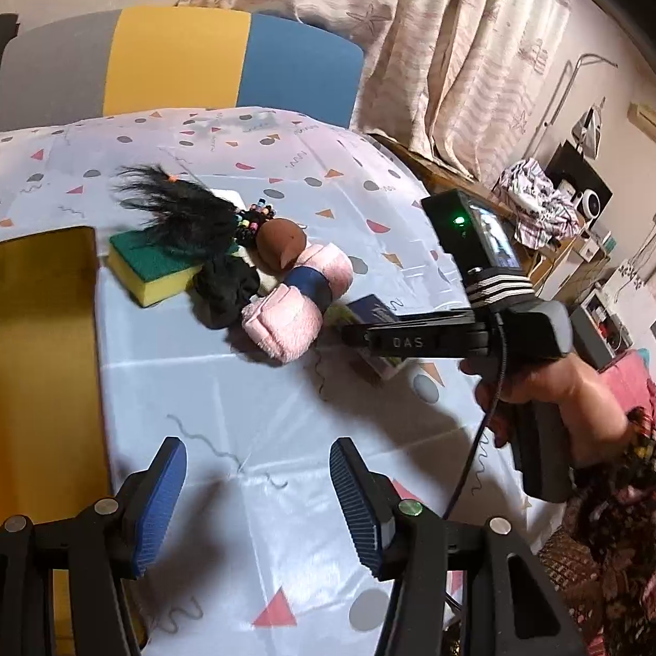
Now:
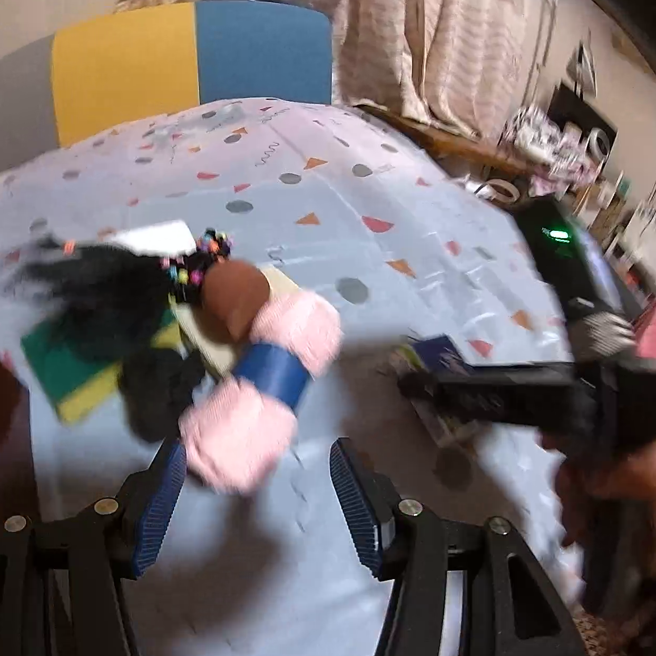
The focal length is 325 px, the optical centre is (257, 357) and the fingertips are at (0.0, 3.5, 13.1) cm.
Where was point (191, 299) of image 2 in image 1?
[247, 242]
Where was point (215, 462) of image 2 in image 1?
[272, 328]
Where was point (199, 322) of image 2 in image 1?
[253, 258]
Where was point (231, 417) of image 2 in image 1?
[284, 304]
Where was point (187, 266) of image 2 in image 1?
[247, 217]
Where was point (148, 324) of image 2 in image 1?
[223, 245]
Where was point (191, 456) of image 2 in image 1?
[254, 326]
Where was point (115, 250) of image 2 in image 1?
[200, 188]
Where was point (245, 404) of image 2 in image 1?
[294, 299]
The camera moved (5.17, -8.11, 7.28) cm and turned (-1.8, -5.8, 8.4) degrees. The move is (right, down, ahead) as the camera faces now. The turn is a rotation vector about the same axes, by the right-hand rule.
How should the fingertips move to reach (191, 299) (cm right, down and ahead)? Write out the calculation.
Match in image 1: (247, 242)
Lens distortion: small
With the camera's turn undone = (247, 242) rotated by (1.8, 5.8, -8.4) degrees = (262, 231)
Disparity in x = 262 − 191 = 71 px
Pixels from centre = 262 − 257 = 5 px
Depth = (focal length × move right − pixels from centre × move ahead) / disparity = (325 × 5.17 − 5 × 7.28) / 71 = (1680.25 − 36.4) / 71 = 1643.85 / 71 = 23.2 cm
Right of the camera = (x − centre x) × depth / focal length = (191 − 257) × 23.2 / 325 = -4.7 cm
Down from the camera = (y − centre y) × depth / focal length = (299 − 357) × 23.2 / 325 = -4.1 cm
From the fingertips = (right, down, depth) − fingertips = (-4.7, -4.1, 23.2) − (0.0, 3.5, 13.1) = (-4.7, -7.6, 10.1) cm
Between the fingers? no
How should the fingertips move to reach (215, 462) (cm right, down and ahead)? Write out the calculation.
Match in image 1: (272, 328)
Lens distortion: small
With the camera's turn undone = (272, 328) rotated by (1.8, 5.8, -8.4) degrees = (300, 313)
Disparity in y = 313 − 462 = -149 px
Pixels from centre = 313 − 357 = -44 px
Depth = (focal length × move down − pixels from centre × move ahead) / disparity = (325 × (-8.11) − (-44) × 7.28) / (-149) = (-2635.75 − (-320.32)) / (-149) = -2315.43 / (-149) = 15.5 cm
Right of the camera ≈ -2.1 cm
Down from the camera ≈ 5.3 cm
From the fingertips = (right, down, depth) − fingertips = (-2.1, 5.3, 15.5) − (0.0, 3.5, 13.1) = (-2.1, 1.8, 2.4) cm
Between the fingers? no
